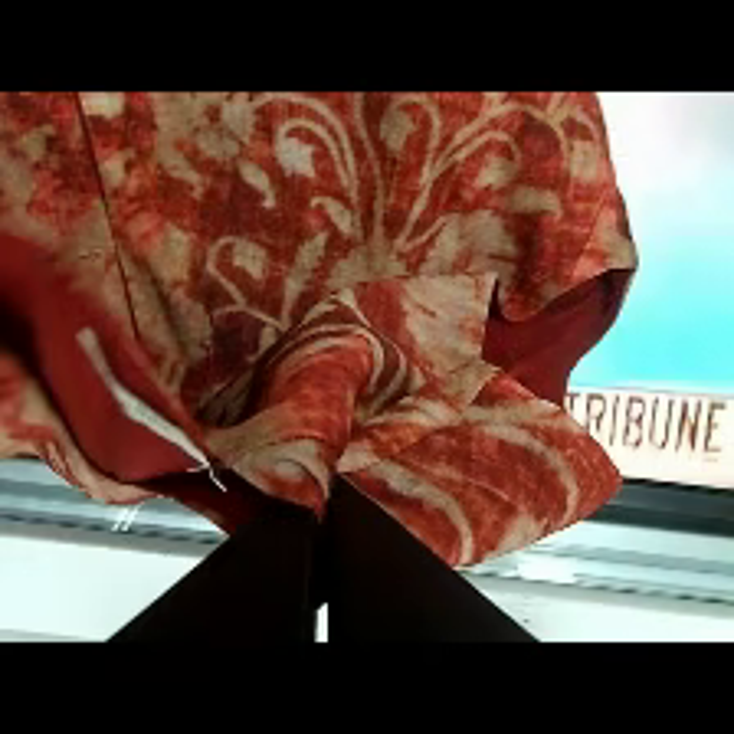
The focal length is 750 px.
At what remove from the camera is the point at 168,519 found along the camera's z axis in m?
0.415

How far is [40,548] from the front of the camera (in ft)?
1.398

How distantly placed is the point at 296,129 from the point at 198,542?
0.227 metres

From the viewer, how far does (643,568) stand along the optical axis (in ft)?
1.346

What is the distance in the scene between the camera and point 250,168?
310 mm

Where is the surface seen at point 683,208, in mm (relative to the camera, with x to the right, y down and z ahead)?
(169, -92, 350)

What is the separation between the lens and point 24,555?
1.404 ft

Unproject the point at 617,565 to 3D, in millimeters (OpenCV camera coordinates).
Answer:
(164, 87, 411)

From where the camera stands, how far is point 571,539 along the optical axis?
408 millimetres

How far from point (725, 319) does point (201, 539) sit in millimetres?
291

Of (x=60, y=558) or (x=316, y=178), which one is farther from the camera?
(x=60, y=558)

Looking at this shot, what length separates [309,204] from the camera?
30.8cm

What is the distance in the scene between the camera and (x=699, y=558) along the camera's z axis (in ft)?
1.335

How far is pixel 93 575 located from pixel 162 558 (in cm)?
4.2

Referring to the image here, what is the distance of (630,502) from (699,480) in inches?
1.41

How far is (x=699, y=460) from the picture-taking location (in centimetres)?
38.9

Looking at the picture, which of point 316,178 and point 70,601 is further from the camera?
point 70,601

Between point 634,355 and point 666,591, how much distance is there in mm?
137

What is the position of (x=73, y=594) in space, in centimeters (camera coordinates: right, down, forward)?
(-14.0, 10.9, 43.2)

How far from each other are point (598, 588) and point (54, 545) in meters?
0.304
